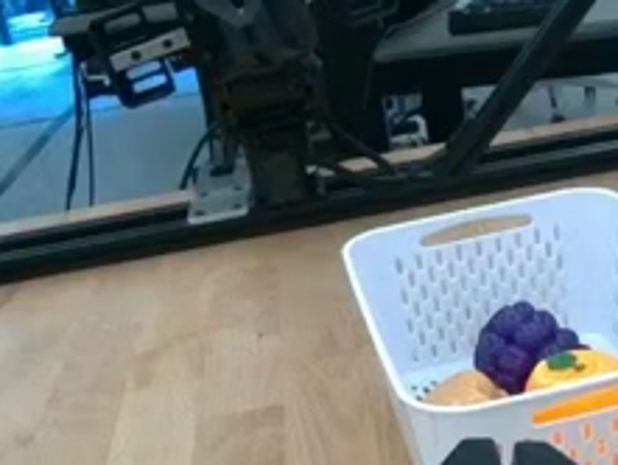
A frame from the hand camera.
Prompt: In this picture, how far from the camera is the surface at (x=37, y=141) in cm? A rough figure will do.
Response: around 397 centimeters

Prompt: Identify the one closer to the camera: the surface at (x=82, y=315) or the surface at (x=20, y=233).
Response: the surface at (x=82, y=315)

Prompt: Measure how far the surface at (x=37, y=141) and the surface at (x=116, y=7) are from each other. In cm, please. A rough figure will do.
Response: around 350 centimeters

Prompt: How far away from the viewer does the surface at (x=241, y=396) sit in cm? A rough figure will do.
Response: around 52 centimeters

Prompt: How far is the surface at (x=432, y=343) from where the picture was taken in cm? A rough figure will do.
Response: around 48 centimeters

